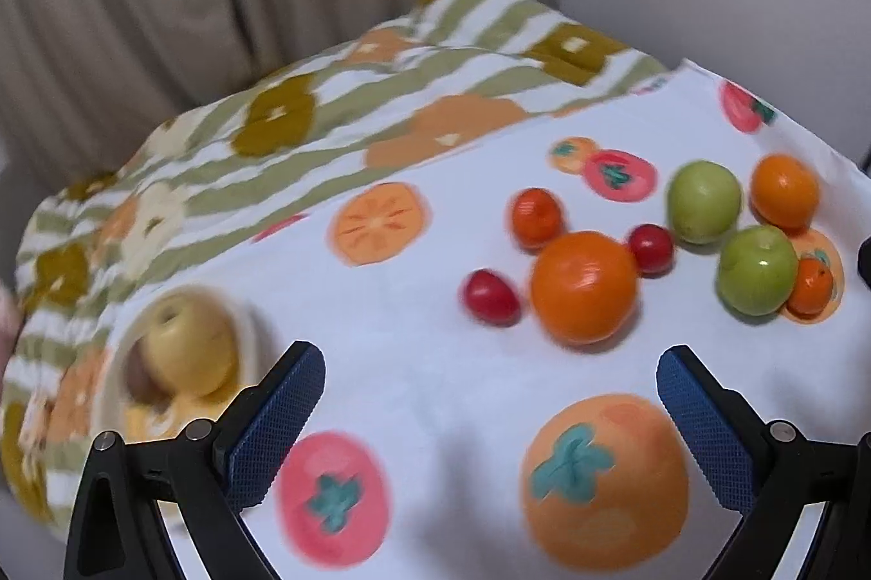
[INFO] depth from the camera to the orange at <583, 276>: 192mm.
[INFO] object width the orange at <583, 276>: 56mm.
